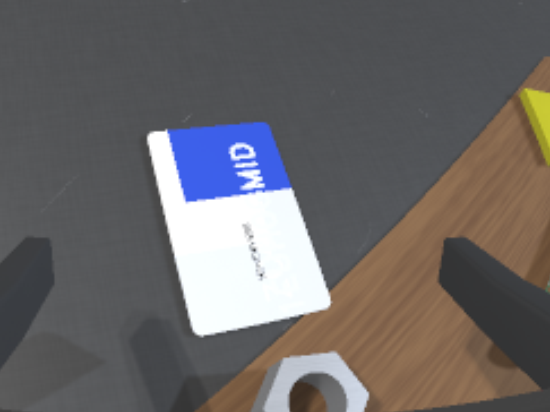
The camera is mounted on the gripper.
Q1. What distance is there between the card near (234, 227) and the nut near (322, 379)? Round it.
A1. 7 centimeters

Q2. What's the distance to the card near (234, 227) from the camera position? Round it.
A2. 21 centimeters

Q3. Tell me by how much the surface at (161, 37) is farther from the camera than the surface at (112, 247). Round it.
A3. 6 centimeters

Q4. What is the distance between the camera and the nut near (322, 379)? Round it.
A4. 18 centimeters

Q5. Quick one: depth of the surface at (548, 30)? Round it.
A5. 37 centimeters

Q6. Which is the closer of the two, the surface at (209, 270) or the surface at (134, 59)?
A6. the surface at (209, 270)

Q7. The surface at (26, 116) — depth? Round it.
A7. 21 centimeters

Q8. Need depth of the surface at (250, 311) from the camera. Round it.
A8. 20 centimeters

